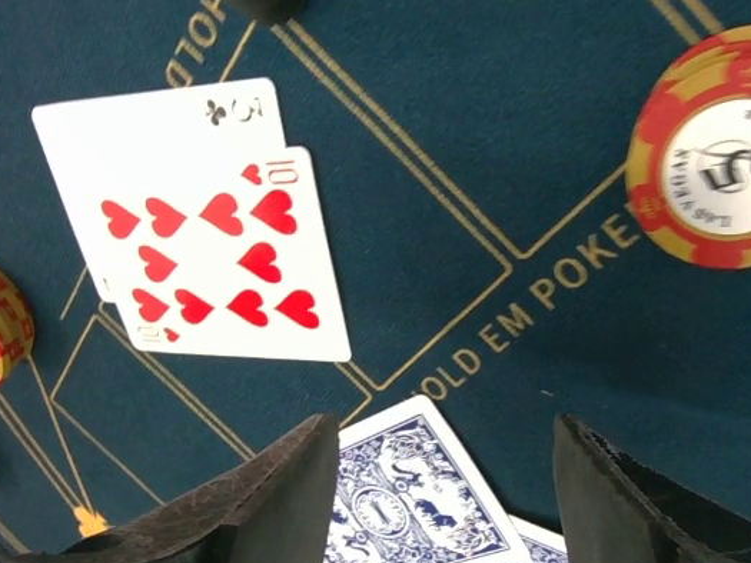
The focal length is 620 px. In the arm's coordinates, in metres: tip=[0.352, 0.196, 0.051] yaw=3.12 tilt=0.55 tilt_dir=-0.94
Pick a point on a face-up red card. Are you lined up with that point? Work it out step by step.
Face-up red card: at (223, 272)
Going straight down, the gripper lands at: (482, 400)
Offset right in the picture ≈ -0.082 m
Offset up in the picture ≈ 0.031 m
Picture right, in the arm's axes = (cos(yaw), sin(yaw)) = (cos(3.12), sin(3.12)) = (-1.000, 0.022)
Picture up, in the arm's axes = (-sin(yaw), cos(yaw)) = (-0.022, -1.000)
Move = offset right × picture right + offset up × picture up = -0.082 × (-1.000, 0.022) + 0.031 × (-0.022, -1.000) = (0.081, -0.033) m
Goal = tip + move = (0.352, 0.196) + (0.081, -0.033) = (0.433, 0.163) m
Distance to move = √(0.081² + (-0.033)²) = 0.087 m
Lined up (within 0.02 m)? 0.087 ≥ 0.02, so no
